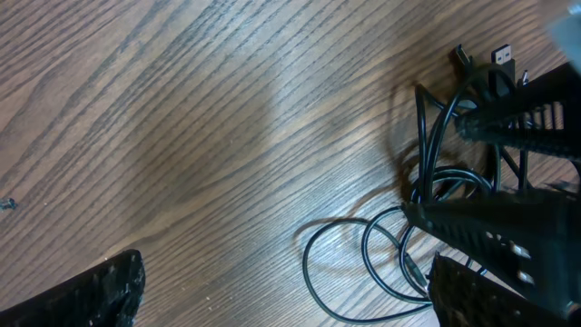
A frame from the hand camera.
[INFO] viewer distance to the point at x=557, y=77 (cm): 15.9
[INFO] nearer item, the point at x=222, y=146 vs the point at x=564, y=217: point at x=564, y=217
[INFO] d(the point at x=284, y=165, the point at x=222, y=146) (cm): 5.0
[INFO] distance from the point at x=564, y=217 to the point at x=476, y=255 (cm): 5.7
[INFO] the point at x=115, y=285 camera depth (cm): 8.0
